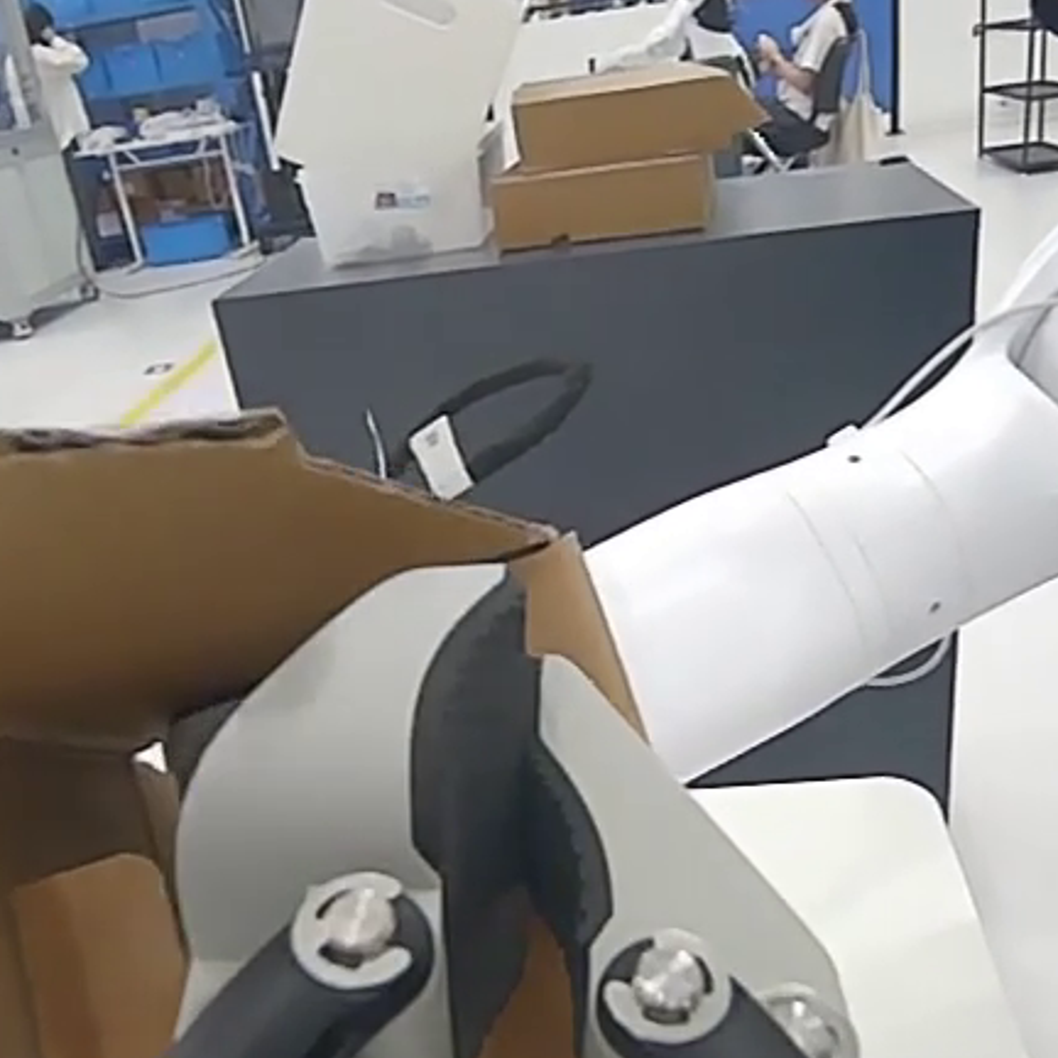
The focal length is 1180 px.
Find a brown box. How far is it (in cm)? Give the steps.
Position in the image: (620, 148)
Endpoints: (614, 71), (631, 237)
Span in pixels = sqrt((631 - 614)^2 + (237 - 71)^2) = 167 px
Real span: about 15.1 cm
Distance = focal length * real span / span in pixels = 1180 * 15.1 / 167 = 106.7 cm
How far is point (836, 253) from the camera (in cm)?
107.8
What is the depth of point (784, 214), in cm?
113.4
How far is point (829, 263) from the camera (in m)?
1.083
